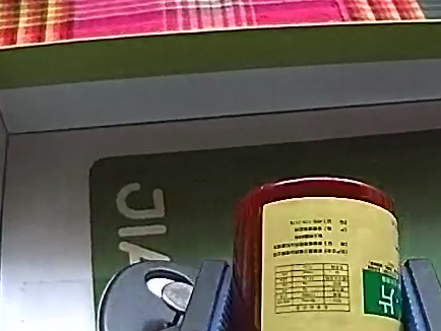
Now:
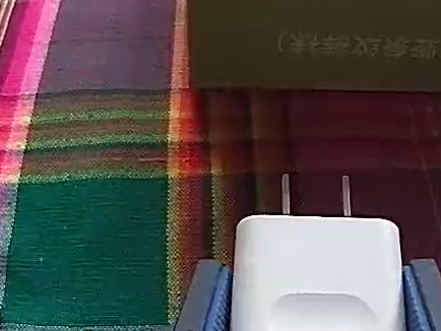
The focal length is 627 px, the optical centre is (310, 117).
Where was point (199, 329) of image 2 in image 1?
on the gripper
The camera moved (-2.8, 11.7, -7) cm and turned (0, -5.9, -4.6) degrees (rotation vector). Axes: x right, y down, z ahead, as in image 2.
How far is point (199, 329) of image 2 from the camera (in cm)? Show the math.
Match in image 1: it moves with the camera, so can't triangulate
Estimated depth ≈ 9.7 cm
